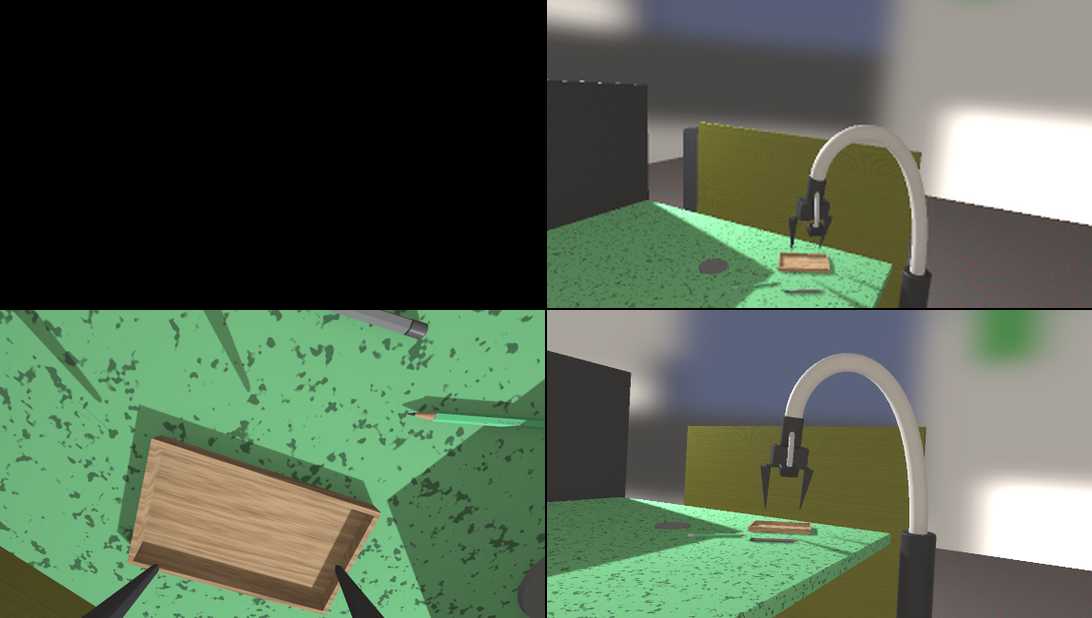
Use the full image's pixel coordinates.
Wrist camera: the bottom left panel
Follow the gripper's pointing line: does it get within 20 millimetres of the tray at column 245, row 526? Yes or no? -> yes
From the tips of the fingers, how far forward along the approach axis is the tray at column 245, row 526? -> 5.4 centimetres ahead.
